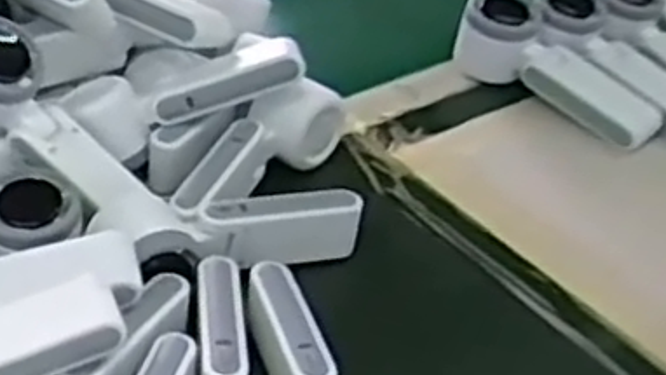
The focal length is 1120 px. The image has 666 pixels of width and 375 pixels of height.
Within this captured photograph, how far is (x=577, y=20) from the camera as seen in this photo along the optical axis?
0.877m

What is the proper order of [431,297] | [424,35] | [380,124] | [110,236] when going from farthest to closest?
[424,35] > [380,124] > [431,297] > [110,236]

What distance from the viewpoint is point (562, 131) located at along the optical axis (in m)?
0.835

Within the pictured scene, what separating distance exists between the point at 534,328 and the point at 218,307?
209 millimetres

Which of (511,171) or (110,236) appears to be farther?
(511,171)

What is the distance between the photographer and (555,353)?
0.680 m

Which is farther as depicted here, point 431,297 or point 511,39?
point 511,39

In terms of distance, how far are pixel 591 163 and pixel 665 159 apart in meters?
0.053

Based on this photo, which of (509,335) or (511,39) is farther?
(511,39)

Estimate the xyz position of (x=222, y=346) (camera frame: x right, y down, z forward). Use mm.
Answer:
(-56, 81, 566)

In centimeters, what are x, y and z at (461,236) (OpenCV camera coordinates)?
(8.4, 3.2, 74.4)

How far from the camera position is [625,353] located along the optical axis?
67.1 cm

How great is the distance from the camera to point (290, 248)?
0.675 m

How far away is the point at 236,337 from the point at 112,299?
6.8 centimetres

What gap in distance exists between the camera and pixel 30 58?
0.666 meters

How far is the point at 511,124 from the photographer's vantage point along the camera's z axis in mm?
838

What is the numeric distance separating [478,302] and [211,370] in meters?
0.224

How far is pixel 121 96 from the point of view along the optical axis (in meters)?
0.717

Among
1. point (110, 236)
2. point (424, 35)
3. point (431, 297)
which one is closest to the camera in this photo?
point (110, 236)

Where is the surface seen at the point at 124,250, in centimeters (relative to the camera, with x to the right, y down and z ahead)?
(-11.1, 3.3, 58.7)

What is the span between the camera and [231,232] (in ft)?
2.152

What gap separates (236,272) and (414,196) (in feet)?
0.597

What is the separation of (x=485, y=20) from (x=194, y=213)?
1.040 feet
